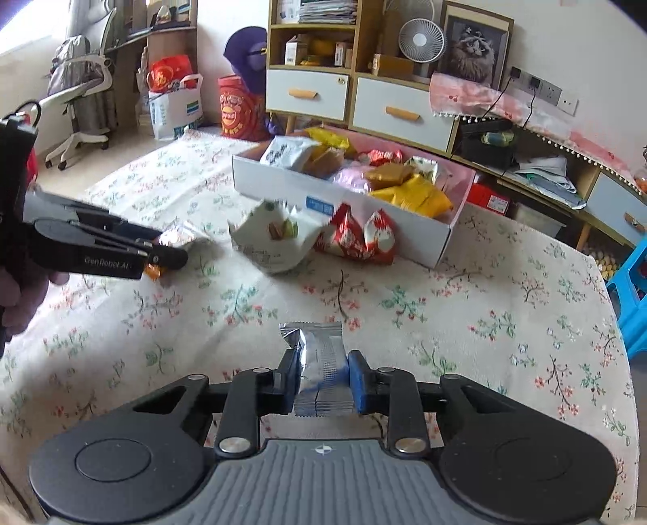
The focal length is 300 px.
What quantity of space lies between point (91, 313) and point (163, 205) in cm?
17.4

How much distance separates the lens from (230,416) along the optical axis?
0.068 meters

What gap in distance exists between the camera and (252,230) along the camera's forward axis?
0.687 feet

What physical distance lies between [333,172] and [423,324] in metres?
0.204

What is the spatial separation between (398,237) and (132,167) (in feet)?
1.478

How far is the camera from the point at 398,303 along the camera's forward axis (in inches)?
9.09

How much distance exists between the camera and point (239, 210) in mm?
318

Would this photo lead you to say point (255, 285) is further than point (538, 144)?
No

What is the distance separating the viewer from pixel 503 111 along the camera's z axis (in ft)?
2.363

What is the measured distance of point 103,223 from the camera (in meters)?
0.213

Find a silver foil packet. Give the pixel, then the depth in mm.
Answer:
(322, 366), 121 mm

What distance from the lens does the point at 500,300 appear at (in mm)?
244

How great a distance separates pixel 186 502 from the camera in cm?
3.7

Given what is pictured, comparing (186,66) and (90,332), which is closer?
(90,332)

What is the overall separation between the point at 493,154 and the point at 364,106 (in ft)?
1.584

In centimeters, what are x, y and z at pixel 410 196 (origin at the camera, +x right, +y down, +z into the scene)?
(8.0, -8.4, 26.6)

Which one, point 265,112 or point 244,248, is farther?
point 265,112

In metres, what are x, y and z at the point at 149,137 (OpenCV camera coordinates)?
(-1.113, -0.938, 1.493)
